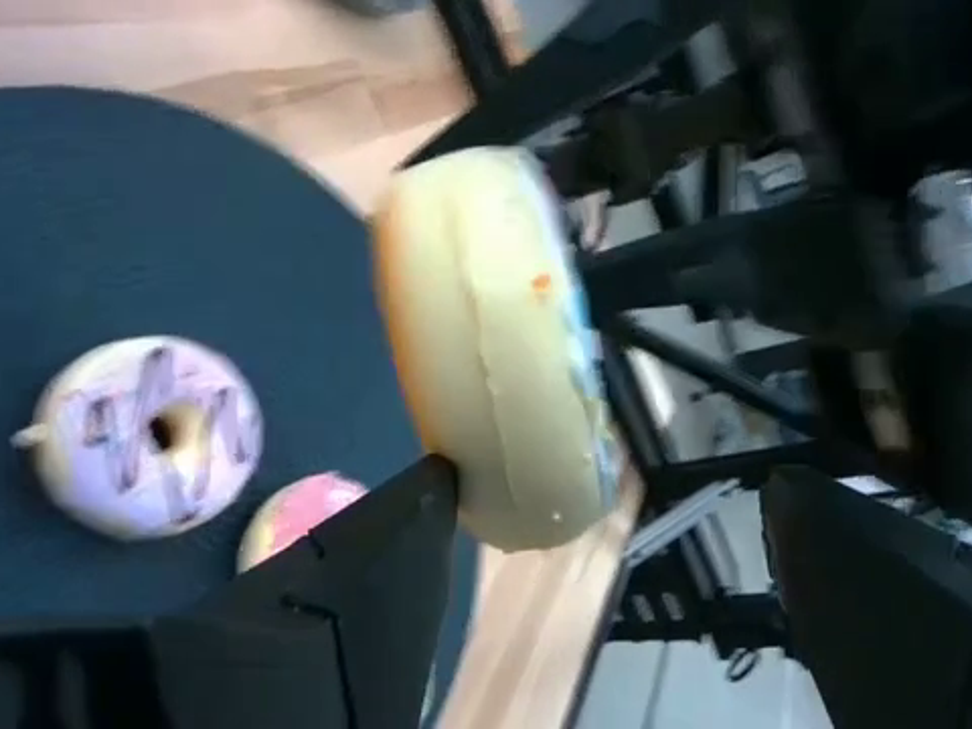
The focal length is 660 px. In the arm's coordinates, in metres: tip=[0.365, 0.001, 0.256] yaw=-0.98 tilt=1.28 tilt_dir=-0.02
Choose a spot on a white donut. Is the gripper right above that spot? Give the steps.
White donut: at (142, 436)
Going straight down, the gripper lands at: (611, 486)
Offset right in the picture ≈ 0.032 m, after correcting for the viewing angle (in raw pixels, the point is left of the landing spot)
Offset up in the picture ≈ 0.073 m
Picture right, in the arm's axes = (cos(yaw), sin(yaw)) = (cos(-0.98), sin(-0.98)) = (0.557, -0.830)
Picture up, in the arm's axes = (-sin(yaw), cos(yaw)) = (0.830, 0.557)
Move = offset right · picture right + offset up · picture up = 0.032 · (0.557, -0.830) + 0.073 · (0.830, 0.557) = (0.078, 0.014) m
New position = tip + move = (0.365, 0.001) + (0.078, 0.014) = (0.443, 0.015) m
Distance to move = √(0.078² + 0.014²) = 0.079 m
Lined up (within 0.02 m)? 0.079 ≥ 0.02, so no
